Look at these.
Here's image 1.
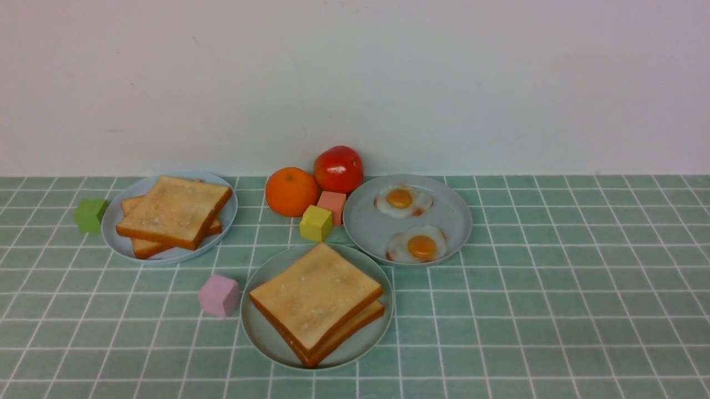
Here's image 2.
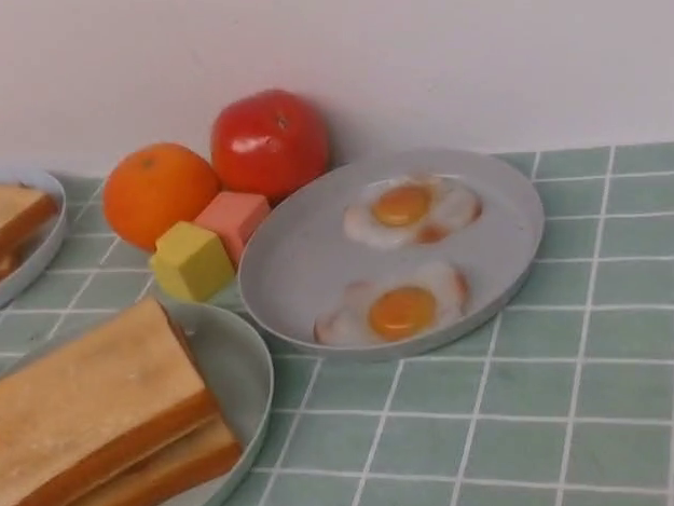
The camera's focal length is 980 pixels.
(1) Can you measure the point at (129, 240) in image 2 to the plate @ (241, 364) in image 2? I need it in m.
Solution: Approx. 0.158 m.
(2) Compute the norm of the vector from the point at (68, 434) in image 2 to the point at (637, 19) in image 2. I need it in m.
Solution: Approx. 0.389 m.
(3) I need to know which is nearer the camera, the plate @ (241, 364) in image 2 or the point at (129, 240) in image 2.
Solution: The plate @ (241, 364) in image 2.
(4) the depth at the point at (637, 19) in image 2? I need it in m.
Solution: Approx. 0.571 m.
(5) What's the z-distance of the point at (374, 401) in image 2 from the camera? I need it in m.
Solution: Approx. 0.507 m.
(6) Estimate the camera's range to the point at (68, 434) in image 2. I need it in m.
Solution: Approx. 0.483 m.
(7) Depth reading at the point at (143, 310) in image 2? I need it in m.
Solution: Approx. 0.553 m.
